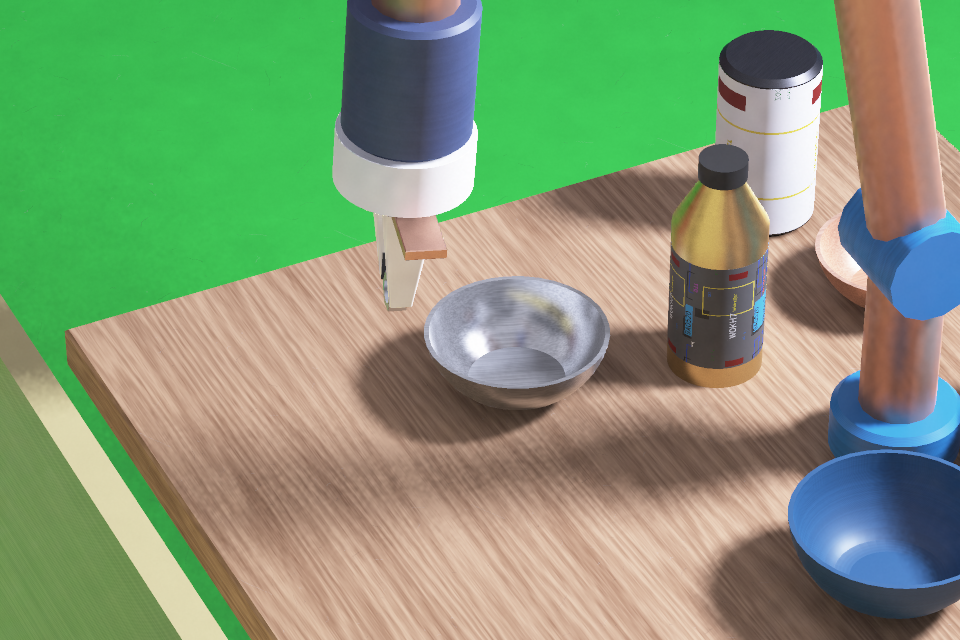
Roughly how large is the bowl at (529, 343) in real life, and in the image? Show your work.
Actual size ≈ 11.1 cm
Endpoints: (426, 343), (608, 343)
Size in the image = 608 − 426 = 182 px
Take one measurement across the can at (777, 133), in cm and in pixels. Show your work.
Actual size ≈ 6.4 cm
Endpoints: (716, 129), (817, 136)
Size in the image = √((817 − 716)² + (136 − 129)²) = 101 px
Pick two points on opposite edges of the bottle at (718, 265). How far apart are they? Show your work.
Actual size ≈ 5.8 cm
Endpoints: (670, 263), (766, 268)
Size in the image = √((766 − 670)² + (268 − 263)²) = 96 px
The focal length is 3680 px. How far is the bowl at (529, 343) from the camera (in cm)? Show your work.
Distance from the camera = focal length × actual size ÷ size in the image = 3680 × 11.1 ÷ 182 = 224.4 cm
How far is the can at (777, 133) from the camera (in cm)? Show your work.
Distance from the camera = focal length × actual size ÷ size in the image = 3680 × 6.4 ÷ 101 = 233.2 cm
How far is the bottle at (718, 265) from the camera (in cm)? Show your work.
Distance from the camera = focal length × actual size ÷ size in the image = 3680 × 5.8 ÷ 96 = 222.3 cm
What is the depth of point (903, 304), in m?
2.104
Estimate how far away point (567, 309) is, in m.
2.280
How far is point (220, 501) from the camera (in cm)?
217.5
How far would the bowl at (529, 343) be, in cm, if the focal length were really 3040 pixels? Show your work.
Distance from the camera = focal length × actual size ÷ size in the image = 3040 × 11.1 ÷ 182 = 185.4 cm
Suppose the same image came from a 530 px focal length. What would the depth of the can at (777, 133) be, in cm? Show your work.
Distance from the camera = focal length × actual size ÷ size in the image = 530 × 6.4 ÷ 101 = 33.6 cm
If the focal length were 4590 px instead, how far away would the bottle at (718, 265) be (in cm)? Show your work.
Distance from the camera = focal length × actual size ÷ size in the image = 4590 × 5.8 ÷ 96 = 277.3 cm
